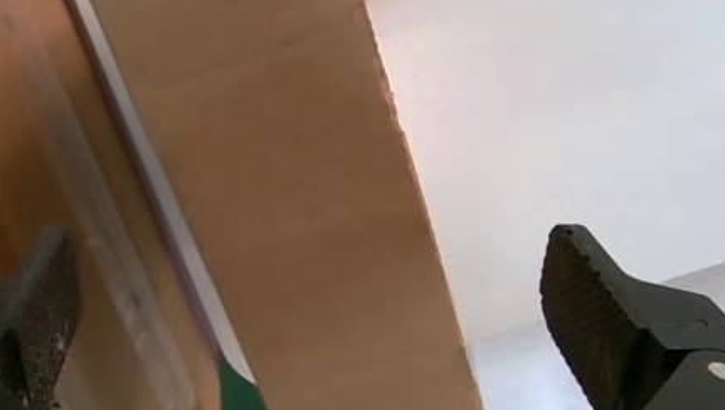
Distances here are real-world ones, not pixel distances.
The distance from the spot at (466, 152) to the spot at (695, 63) is 0.140 m.
The straight-line distance between the spot at (555, 214) and the spot at (300, 291) is 0.317 m.
From the camera, the spot at (695, 63) is more distant than the spot at (276, 239) by 0.271 m.
In camera coordinates, the spot at (542, 68) has a depth of 0.435 m.
